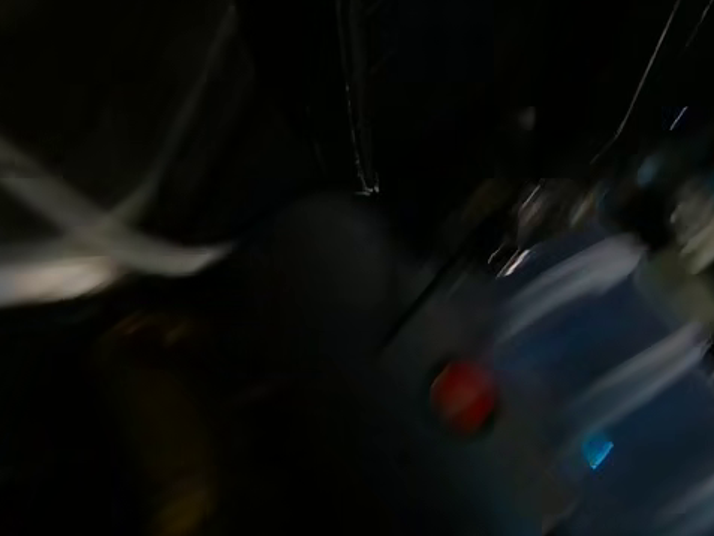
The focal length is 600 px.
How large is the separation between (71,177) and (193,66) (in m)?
0.114

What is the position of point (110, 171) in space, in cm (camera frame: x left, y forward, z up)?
(15.2, 37.4, 6.0)

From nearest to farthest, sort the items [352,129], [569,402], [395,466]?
[352,129] → [395,466] → [569,402]

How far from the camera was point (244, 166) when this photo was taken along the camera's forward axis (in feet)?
1.151

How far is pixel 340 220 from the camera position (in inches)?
15.60

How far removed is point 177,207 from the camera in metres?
0.375

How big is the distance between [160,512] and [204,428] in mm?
65

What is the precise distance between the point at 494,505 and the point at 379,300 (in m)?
0.137

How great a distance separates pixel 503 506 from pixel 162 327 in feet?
0.890

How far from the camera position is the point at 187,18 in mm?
314

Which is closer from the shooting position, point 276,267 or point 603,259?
point 276,267

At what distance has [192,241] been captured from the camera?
392mm

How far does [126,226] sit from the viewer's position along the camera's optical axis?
387 mm

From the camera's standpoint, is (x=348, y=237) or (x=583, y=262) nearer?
(x=348, y=237)

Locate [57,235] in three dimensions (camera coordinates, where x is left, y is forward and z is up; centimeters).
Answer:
(18.5, 37.8, 2.0)

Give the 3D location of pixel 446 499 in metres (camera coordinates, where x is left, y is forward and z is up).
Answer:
(-0.050, 0.327, -0.128)

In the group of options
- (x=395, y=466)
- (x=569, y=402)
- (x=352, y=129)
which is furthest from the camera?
(x=569, y=402)

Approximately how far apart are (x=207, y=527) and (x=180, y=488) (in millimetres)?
31

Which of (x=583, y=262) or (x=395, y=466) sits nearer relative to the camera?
(x=395, y=466)

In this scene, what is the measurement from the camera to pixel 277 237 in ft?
1.284

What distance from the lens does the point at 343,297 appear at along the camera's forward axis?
37.3 cm

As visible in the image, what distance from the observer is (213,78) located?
31.7 centimetres

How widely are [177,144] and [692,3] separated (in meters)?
0.323
